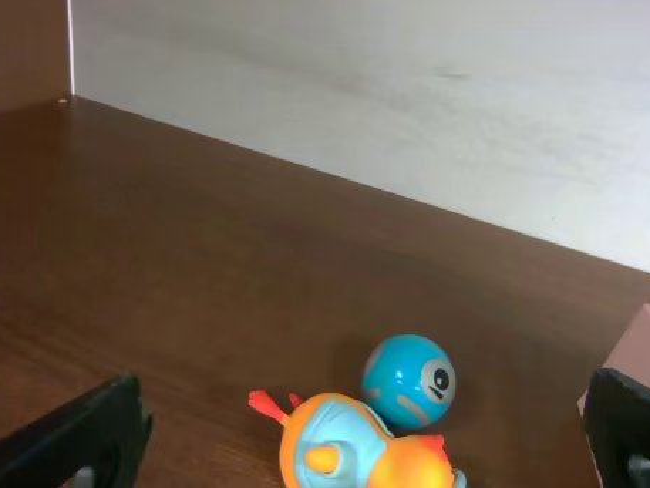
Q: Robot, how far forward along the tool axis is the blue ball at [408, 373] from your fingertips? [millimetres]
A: Looks like 137 mm.
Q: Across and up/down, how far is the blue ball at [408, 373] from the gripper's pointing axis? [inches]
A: The gripper should go 0.9 in to the right and 4.8 in down.
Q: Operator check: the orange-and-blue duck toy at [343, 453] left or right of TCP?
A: left
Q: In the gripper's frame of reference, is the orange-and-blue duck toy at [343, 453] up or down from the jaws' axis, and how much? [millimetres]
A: You'd move 119 mm down.
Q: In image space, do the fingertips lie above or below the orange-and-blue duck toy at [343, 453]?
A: In the frame, the fingertips are above the orange-and-blue duck toy at [343, 453].
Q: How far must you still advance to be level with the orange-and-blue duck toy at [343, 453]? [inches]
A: 3.2 in along the approach axis.
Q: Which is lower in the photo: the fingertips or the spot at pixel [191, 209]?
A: The fingertips are lower in the photo.
